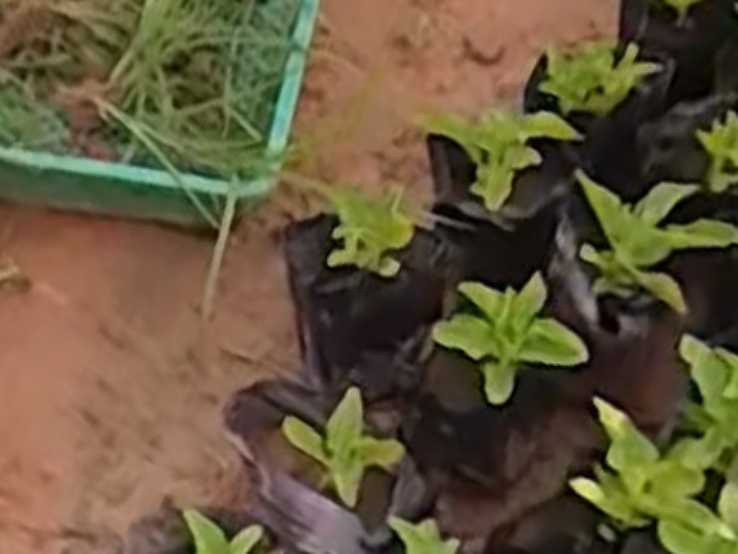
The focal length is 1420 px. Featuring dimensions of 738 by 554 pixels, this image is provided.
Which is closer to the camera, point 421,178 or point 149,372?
point 149,372

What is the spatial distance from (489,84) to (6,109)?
279 millimetres

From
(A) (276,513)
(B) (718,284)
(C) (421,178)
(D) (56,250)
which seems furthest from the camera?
(C) (421,178)

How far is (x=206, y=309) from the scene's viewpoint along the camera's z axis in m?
0.710

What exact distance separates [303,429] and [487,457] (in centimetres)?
8.9

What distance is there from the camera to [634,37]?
792 millimetres

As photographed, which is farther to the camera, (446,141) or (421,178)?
(421,178)

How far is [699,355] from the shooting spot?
0.605 meters

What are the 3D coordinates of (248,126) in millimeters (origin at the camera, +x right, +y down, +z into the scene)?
(-66, -82, 774)

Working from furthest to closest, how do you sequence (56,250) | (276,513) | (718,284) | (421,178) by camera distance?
(421,178) → (56,250) → (718,284) → (276,513)

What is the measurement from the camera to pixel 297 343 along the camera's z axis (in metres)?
0.707

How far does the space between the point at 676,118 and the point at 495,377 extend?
0.192 meters

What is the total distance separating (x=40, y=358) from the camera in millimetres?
701

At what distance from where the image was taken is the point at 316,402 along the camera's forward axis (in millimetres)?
615

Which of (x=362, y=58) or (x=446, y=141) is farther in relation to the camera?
(x=362, y=58)

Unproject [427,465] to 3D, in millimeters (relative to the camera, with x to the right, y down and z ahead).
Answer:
(26, 84, 640)

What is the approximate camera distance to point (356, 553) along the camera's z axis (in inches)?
22.52

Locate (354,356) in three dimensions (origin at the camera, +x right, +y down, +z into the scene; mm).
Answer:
(-7, 37, 656)

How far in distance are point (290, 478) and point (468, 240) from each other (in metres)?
0.163

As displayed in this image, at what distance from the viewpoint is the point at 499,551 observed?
549 mm

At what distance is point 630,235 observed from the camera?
26.01 inches

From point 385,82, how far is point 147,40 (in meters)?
0.145

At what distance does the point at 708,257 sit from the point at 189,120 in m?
0.283
